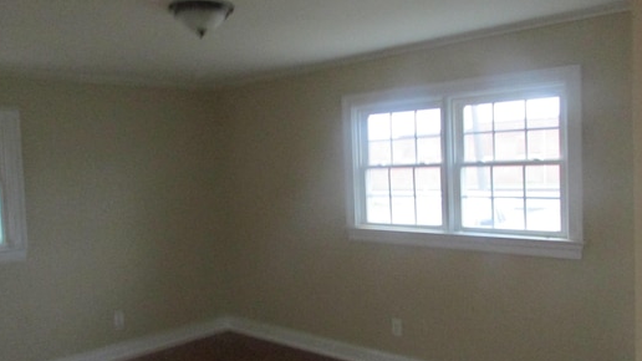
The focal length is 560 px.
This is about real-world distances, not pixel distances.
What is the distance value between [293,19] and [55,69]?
2304 mm

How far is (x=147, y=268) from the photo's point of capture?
515 cm

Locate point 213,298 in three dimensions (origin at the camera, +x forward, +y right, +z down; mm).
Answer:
(5622, -1087, 1190)

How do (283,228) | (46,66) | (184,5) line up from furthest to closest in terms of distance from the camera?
(283,228)
(46,66)
(184,5)

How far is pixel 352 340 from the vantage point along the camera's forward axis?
4.60 m

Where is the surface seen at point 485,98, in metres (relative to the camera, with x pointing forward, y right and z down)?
(3.71, 1.11, -0.55)

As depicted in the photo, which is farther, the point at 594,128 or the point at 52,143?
the point at 52,143

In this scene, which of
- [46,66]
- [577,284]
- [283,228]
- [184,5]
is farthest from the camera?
[283,228]

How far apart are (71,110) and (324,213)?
2267mm

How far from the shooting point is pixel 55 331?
4.57 m

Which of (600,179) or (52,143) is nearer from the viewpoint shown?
(600,179)

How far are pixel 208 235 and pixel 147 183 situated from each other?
0.83 metres

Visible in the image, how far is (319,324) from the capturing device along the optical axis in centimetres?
485

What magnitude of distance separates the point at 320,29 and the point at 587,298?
229cm

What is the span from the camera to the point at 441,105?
155 inches

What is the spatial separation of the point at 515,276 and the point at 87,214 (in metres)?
3.49

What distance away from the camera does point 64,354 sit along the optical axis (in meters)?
4.61

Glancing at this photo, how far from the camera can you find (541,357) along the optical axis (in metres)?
3.51

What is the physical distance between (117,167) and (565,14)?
3.76 metres

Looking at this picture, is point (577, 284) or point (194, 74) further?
point (194, 74)

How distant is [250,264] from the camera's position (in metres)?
5.46

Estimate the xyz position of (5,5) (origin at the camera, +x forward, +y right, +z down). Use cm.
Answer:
(274, -152, -84)

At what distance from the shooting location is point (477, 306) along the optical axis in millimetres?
3801
